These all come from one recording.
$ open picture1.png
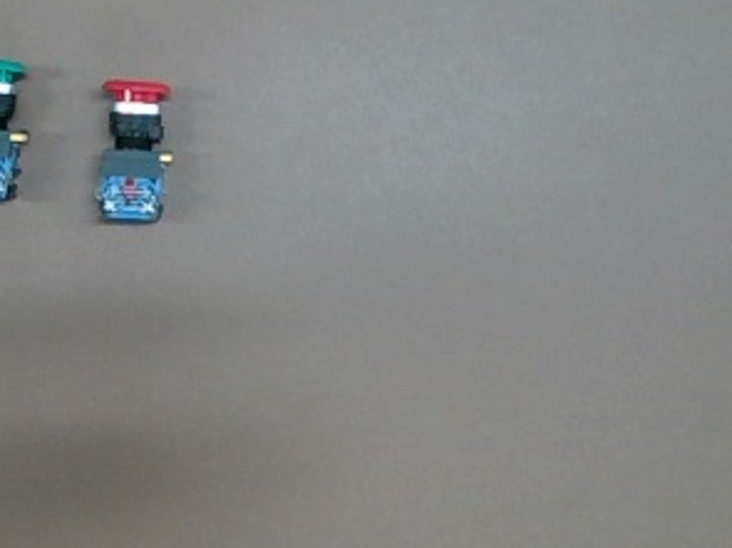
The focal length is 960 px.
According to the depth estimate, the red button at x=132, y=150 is 52.4 cm from the camera.
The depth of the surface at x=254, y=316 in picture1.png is 56.6 cm.
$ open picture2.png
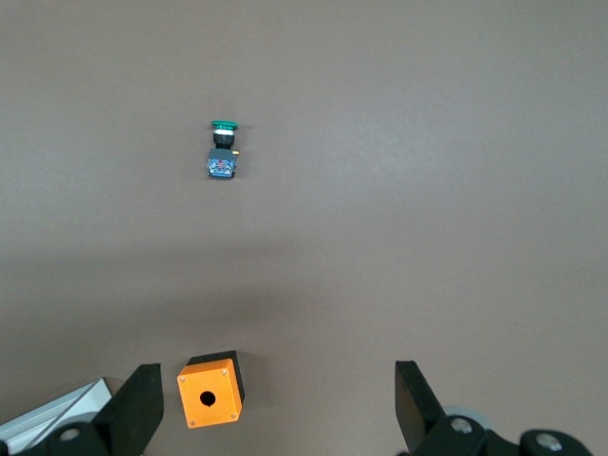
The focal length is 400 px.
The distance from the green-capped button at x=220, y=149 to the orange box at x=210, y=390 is 33.6 cm.
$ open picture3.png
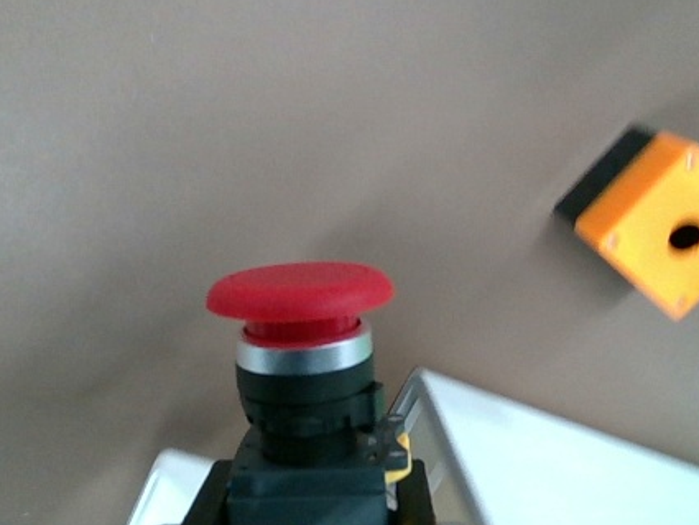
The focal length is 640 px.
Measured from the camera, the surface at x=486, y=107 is 37.6 cm away.
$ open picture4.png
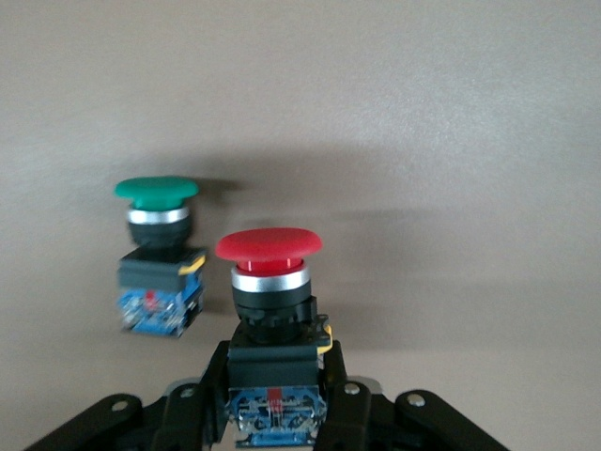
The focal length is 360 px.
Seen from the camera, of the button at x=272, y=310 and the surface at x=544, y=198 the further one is the surface at x=544, y=198.
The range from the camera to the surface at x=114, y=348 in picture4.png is 23.1 cm.
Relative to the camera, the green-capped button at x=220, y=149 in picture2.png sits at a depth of 55.0 cm.
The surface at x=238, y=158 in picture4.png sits 19.5 cm from the camera.
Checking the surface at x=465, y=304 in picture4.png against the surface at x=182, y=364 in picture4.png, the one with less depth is the surface at x=465, y=304 in picture4.png.
